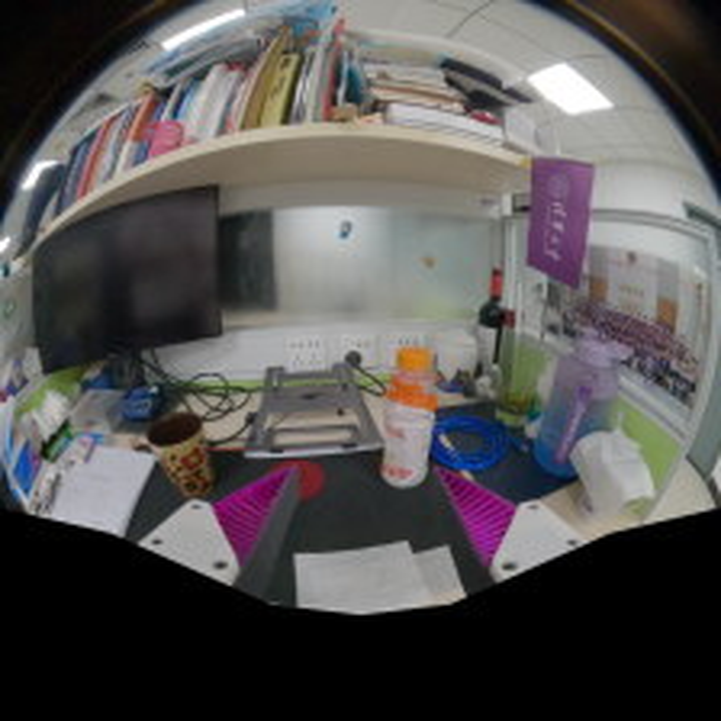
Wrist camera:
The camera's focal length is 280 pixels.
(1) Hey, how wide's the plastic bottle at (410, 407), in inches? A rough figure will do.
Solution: 2 in
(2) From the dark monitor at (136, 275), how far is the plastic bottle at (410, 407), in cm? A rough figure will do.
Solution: 55 cm
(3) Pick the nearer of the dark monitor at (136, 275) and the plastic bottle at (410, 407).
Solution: the plastic bottle
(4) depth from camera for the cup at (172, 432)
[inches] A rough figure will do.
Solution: 13 in
